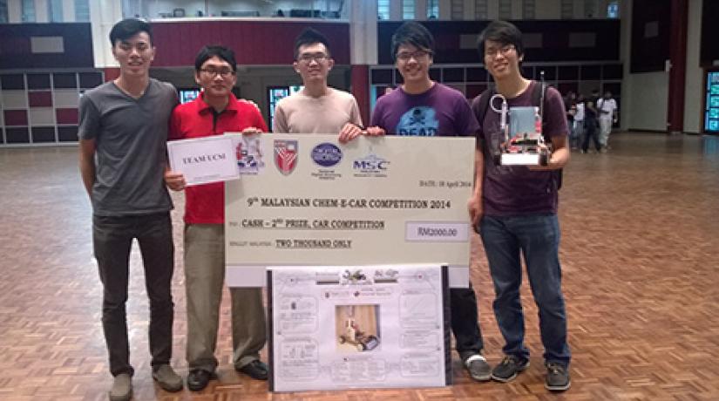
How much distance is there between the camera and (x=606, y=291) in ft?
17.7

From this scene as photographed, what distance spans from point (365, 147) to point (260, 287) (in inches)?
38.1

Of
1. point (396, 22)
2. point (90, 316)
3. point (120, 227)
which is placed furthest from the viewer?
point (396, 22)

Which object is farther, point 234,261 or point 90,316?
point 90,316

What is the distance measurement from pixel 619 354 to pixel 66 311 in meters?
4.14

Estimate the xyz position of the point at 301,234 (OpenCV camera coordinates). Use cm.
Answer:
(-30, 18, 337)

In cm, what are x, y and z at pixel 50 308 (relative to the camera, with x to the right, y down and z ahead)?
(-253, 88, 521)

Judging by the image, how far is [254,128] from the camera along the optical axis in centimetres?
338

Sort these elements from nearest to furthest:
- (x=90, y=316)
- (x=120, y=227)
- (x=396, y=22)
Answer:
1. (x=120, y=227)
2. (x=90, y=316)
3. (x=396, y=22)

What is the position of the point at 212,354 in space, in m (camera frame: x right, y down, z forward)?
(-0.86, 0.89, 3.71)

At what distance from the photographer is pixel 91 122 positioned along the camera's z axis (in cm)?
324

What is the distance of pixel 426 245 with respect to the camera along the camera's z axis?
3406mm

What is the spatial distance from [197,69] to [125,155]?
1.96ft

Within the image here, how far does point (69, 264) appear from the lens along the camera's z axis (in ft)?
21.9

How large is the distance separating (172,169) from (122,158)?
0.85ft

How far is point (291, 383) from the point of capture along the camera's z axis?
11.2ft

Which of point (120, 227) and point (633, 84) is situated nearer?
point (120, 227)

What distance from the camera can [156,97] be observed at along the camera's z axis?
3.38 metres

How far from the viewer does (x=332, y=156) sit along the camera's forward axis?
3322 millimetres

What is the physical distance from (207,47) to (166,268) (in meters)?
1.23

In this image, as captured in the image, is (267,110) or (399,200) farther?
(267,110)

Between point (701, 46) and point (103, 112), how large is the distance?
25477mm

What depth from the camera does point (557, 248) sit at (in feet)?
11.3
